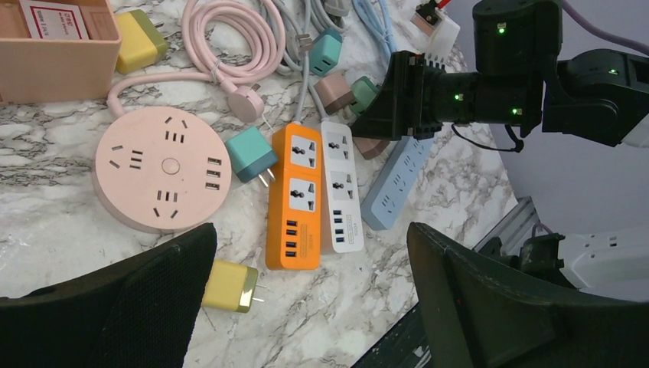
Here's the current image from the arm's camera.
> If a crop box centered on the round pink power strip were slid until it was centered on the teal plug at (327, 44), would it slide left or right?
right
> If the picture were mirrored horizontally, on which side of the teal plug at (327, 44) would the round pink power strip show up, left or right?
right
> Suppose a depth sensor's output is colored so far things are bright and near things are dark. Which of the round pink power strip or the teal plug at (327, 44) shows up brighter?
the teal plug
